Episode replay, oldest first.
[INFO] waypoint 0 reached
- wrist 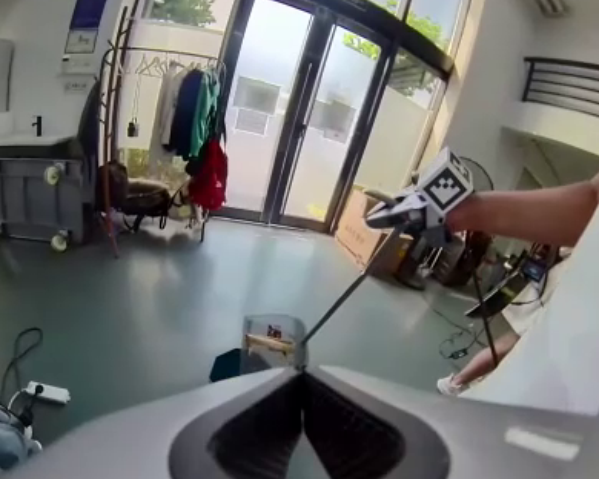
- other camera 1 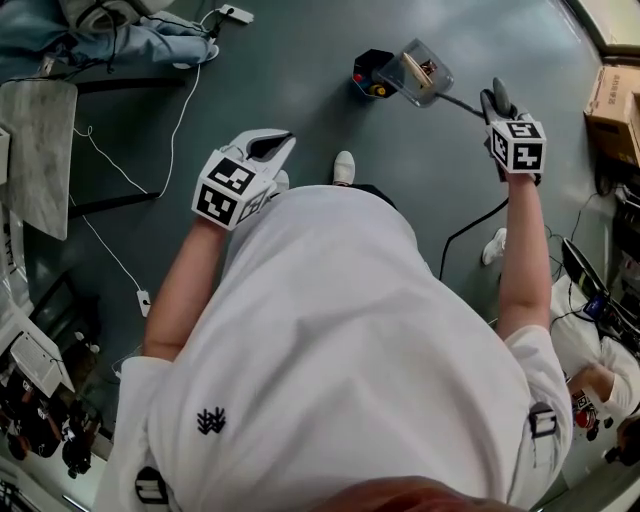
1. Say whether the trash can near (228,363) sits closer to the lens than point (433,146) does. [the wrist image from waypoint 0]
yep
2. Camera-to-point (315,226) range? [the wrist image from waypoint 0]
293cm
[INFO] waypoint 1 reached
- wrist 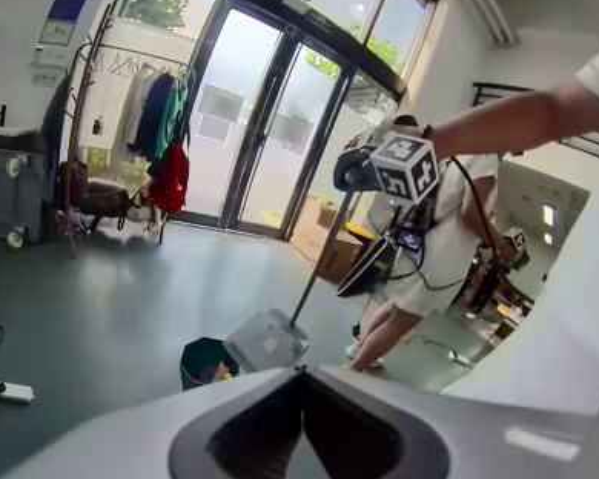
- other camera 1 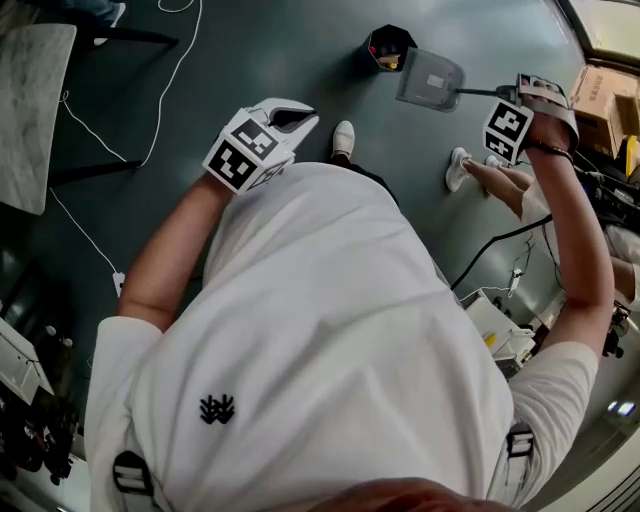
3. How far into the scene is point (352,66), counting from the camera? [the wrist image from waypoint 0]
219cm
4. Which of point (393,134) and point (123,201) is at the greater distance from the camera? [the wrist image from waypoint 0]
point (393,134)
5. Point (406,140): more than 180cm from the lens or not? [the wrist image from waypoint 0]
yep
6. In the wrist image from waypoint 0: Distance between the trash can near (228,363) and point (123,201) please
179cm
